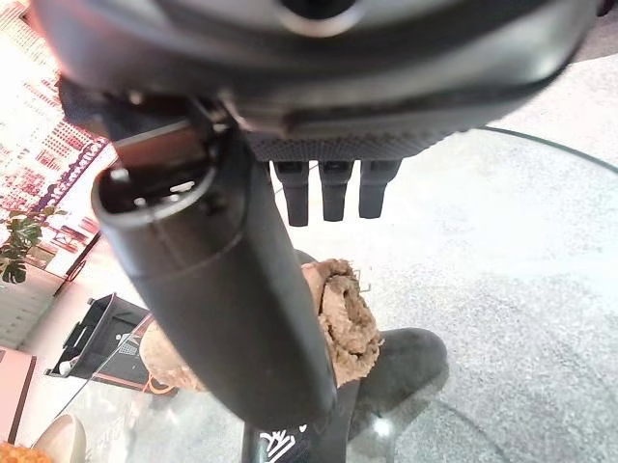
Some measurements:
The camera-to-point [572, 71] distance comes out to 646 mm.
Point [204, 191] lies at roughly 58 mm from the camera.
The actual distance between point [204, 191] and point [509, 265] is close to 589 mm.
